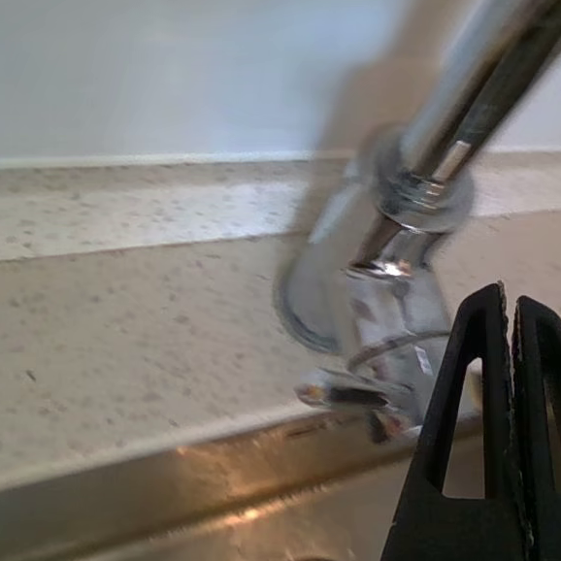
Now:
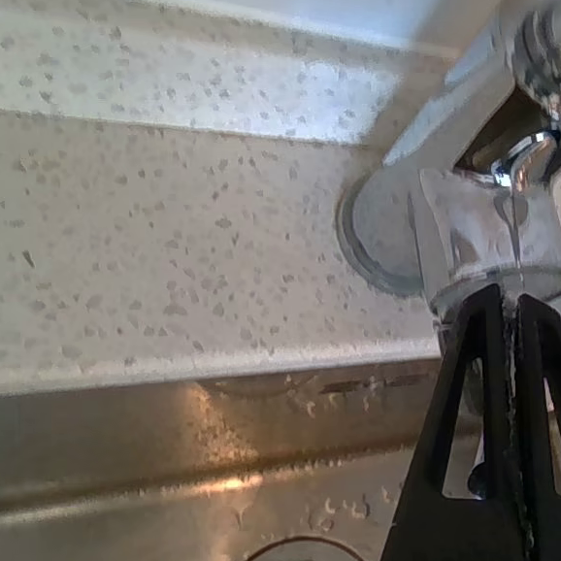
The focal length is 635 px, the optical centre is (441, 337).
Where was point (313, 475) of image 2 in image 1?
[302, 502]
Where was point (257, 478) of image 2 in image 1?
[252, 513]
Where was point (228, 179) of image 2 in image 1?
[181, 282]
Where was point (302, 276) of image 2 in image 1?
[251, 352]
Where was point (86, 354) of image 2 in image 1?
[87, 444]
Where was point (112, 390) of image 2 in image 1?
[110, 467]
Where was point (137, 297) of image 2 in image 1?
[119, 392]
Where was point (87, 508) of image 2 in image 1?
[106, 559]
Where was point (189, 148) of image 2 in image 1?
[146, 262]
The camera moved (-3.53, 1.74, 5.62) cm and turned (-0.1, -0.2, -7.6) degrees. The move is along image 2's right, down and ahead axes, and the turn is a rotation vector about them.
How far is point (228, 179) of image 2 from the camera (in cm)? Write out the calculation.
In image 1: (181, 282)
Lens distortion: small
Corrected for the turn = (181, 282) rotated by (0.1, 0.2, 7.6) degrees = (193, 247)
Shift in y = 247 - 179 = 68 px
Pixels from centre = 247 - 337 = -90 px
Depth = (focal length * move down - pixels from centre * move ahead) / shift = (635 * 1.74 - (-90) * 5.62) / 68 = (1104.9 - (-505.8)) / 68 = 1610.7 / 68 = 23.7 cm
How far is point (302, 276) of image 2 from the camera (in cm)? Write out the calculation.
In image 1: (251, 352)
Lens distortion: small
Corrected for the turn = (251, 352) rotated by (0.1, 0.2, 7.6) degrees = (253, 326)
Shift in y = 326 - 276 = 50 px
Pixels from centre = 326 - 337 = -11 px
Depth = (focal length * move down - pixels from centre * move ahead) / shift = (635 * 1.74 - (-11) * 5.62) / 50 = (1104.9 - (-61.82)) / 50 = 1166.72 / 50 = 23.3 cm
